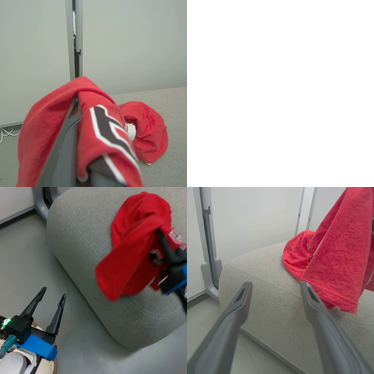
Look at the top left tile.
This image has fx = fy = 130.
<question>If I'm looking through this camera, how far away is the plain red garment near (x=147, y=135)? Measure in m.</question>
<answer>0.253 m</answer>
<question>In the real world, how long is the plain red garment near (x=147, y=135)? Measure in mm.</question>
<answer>128 mm</answer>
